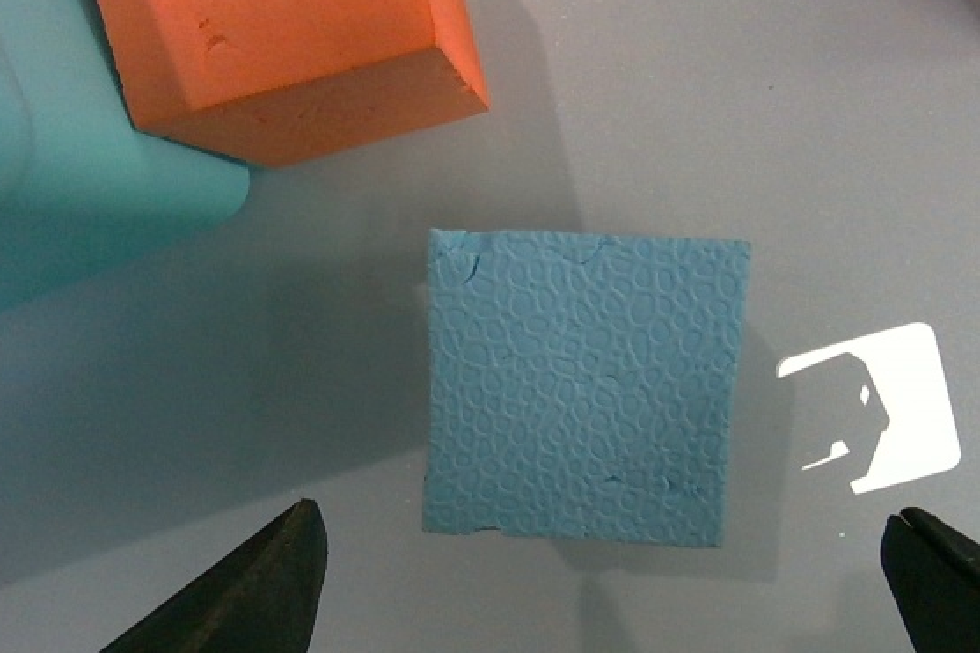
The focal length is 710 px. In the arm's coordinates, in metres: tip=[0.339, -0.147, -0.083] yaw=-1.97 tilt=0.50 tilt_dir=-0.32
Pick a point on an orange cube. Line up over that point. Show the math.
Orange cube: pixel (261, 55)
Spot straight below the gripper: (588, 491)
Gap right in the picture ≈ -0.063 m
Gap up in the picture ≈ 0.080 m
Picture right, in the arm's axes = (cos(yaw), sin(yaw)) = (cos(-1.97), sin(-1.97)) = (-0.389, -0.921)
Picture up, in the arm's axes = (-sin(yaw), cos(yaw)) = (0.921, -0.389)
Move = gap right * picture right + gap up * picture up = -0.063 * (-0.389, -0.921) + 0.080 * (0.921, -0.389) = (0.098, 0.027) m
New position = tip + move = (0.339, -0.147) + (0.098, 0.027) = (0.437, -0.120) m
Distance to move = sqrt(0.098^2 + 0.027^2) = 0.102 m
Lined up to begin with (within 0.02 m)? 0.102 >= 0.02, so no
